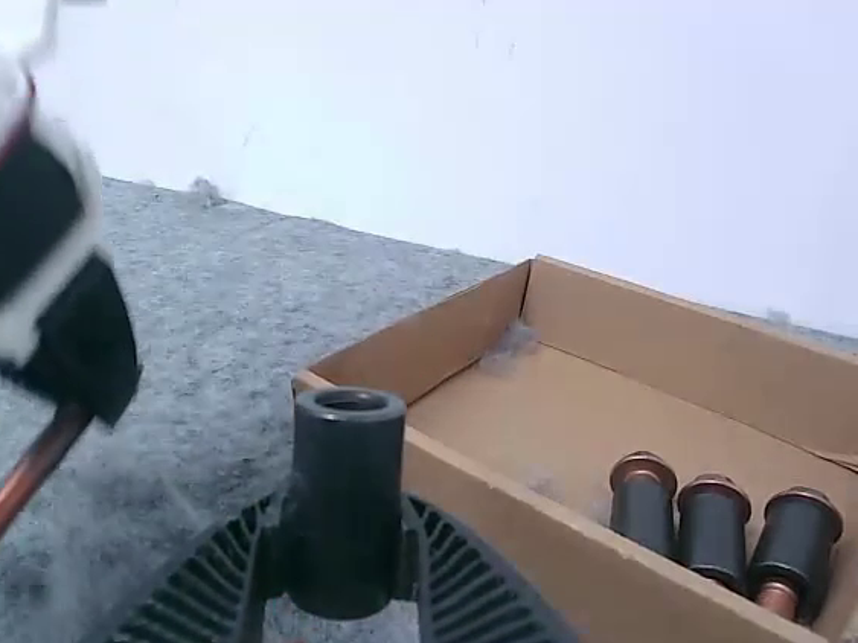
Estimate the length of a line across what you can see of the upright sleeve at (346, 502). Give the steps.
Actual size ≈ 1.9 cm
Edge pixels: (283, 501), (399, 504)
Apparent size = √((399 − 283)² + (504 − 501)²) = 116 px
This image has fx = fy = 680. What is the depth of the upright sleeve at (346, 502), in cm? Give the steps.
Distance from the camera = focal length × actual size ÷ apparent size = 680 × 1.9 ÷ 116 = 11.1 cm
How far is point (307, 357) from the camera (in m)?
0.315
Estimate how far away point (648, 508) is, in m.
0.207
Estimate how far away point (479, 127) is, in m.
0.434
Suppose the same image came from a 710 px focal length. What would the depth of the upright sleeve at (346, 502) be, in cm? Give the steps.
Distance from the camera = focal length × actual size ÷ apparent size = 710 × 1.9 ÷ 116 = 11.6 cm
